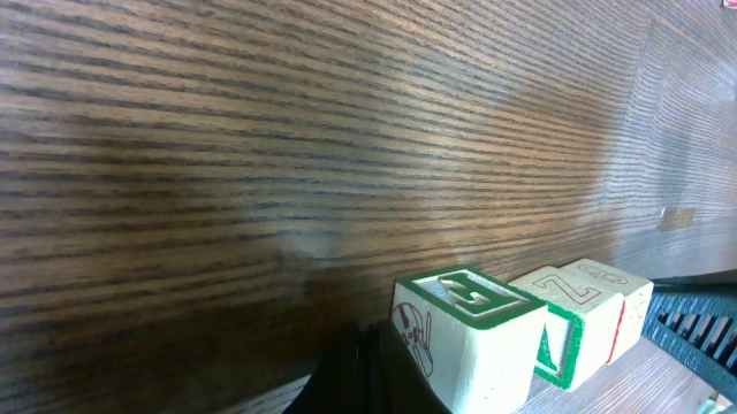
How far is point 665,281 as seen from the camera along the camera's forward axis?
16.7cm

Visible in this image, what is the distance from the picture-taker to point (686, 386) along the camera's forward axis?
0.48m

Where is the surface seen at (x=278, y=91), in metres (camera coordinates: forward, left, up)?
(0.071, 0.017, 0.022)

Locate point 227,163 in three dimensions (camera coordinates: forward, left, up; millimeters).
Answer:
(68, 26, 8)

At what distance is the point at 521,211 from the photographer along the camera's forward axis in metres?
0.13

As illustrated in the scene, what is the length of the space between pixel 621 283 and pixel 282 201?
0.461 ft

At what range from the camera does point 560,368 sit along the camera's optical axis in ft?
0.41

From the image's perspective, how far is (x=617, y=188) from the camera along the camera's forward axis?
0.602 feet

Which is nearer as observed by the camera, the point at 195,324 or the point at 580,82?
the point at 195,324

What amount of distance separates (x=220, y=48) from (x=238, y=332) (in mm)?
55

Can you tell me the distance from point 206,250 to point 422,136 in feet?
0.19

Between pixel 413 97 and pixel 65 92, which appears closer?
pixel 65 92

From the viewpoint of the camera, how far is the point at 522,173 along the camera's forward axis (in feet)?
0.42

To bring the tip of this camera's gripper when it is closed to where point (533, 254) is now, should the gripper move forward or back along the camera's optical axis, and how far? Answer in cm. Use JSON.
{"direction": "forward", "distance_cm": 5.1}

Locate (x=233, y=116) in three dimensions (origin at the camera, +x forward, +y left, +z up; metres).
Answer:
(0.067, 0.025, 0.016)

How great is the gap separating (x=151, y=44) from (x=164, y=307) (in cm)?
4.5

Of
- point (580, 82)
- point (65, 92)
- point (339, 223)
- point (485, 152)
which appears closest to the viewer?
point (65, 92)

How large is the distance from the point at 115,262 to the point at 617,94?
0.19 metres

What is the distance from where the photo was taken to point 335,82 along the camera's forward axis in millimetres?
77

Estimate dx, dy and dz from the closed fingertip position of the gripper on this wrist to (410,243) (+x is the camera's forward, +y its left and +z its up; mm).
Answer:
(7, -12, 24)

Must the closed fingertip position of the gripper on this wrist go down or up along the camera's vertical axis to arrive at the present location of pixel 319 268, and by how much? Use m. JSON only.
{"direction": "up", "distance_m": 0.020}

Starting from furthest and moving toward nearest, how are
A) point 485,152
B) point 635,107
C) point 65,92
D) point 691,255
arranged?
1. point 691,255
2. point 635,107
3. point 485,152
4. point 65,92

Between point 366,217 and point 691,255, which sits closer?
point 366,217

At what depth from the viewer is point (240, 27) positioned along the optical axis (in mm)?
64

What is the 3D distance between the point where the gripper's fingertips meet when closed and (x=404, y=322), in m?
0.01

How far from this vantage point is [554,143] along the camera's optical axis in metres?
0.14

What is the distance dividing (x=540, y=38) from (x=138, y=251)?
12.3 centimetres
